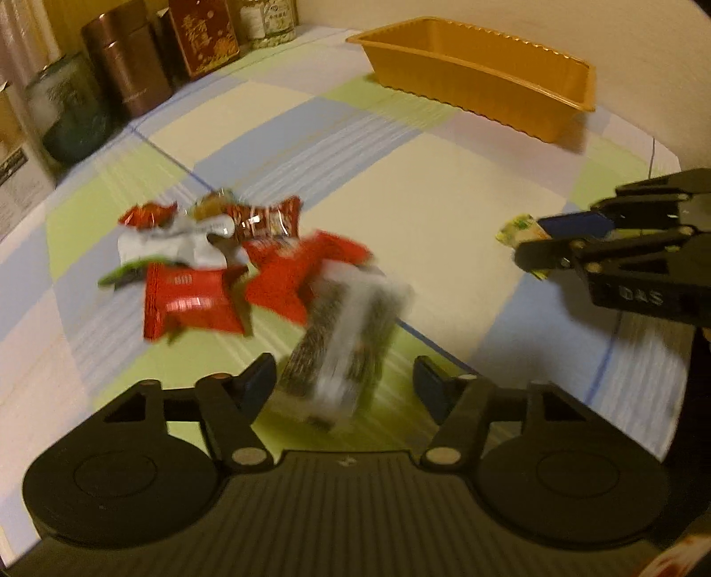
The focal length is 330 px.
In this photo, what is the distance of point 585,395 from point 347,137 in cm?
28.1

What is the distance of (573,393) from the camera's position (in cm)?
14.5

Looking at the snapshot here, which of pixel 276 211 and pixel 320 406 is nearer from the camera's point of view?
pixel 320 406

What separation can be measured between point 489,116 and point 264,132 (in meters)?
0.236

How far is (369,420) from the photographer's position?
154mm

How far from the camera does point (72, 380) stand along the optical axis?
0.170m

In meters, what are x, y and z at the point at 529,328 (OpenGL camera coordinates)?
(0.106, -0.028, -0.171)

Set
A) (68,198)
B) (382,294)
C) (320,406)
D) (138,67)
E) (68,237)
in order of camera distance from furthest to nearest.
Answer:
1. (138,67)
2. (68,198)
3. (68,237)
4. (382,294)
5. (320,406)

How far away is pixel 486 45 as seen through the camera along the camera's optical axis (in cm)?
35.8

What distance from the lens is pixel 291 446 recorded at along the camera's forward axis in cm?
14.9

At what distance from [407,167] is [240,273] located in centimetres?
15.8

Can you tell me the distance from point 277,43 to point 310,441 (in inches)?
25.53

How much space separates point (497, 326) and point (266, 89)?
1.308 ft

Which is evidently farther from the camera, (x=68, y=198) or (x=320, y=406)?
(x=68, y=198)

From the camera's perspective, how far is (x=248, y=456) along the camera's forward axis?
0.196 feet

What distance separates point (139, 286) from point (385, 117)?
273 mm

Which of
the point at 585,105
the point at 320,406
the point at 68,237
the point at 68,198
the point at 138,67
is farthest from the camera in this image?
the point at 138,67

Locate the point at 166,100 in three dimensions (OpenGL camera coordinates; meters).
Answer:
(-0.287, 0.289, -0.421)

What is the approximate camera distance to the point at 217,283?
0.177 metres

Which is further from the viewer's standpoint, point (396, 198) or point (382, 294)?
point (396, 198)

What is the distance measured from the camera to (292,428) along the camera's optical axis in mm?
154

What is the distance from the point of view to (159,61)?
380mm

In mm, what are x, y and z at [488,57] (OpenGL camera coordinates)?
(206, 322, -368)
